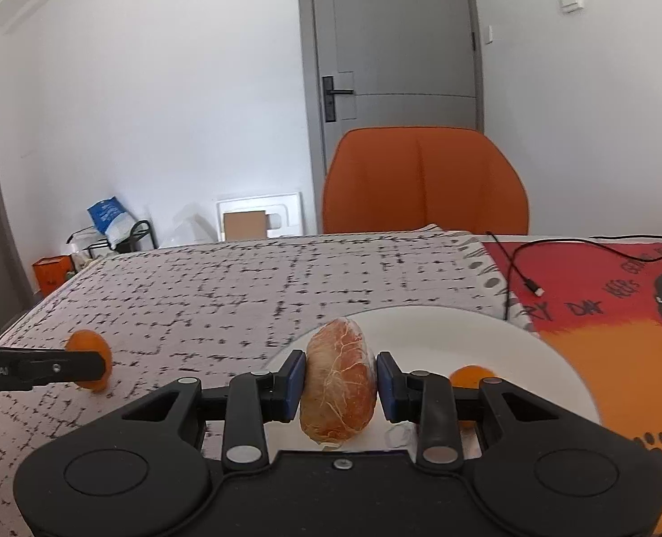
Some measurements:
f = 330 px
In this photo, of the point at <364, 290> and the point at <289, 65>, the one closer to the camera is the point at <364, 290>.
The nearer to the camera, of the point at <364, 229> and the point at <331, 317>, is the point at <331, 317>.
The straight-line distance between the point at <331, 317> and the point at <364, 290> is 5.5cm.
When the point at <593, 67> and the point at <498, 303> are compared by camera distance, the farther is the point at <593, 67>.
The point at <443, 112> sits 146.3cm from the camera.
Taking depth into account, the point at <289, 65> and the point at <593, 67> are 132.5cm apart.
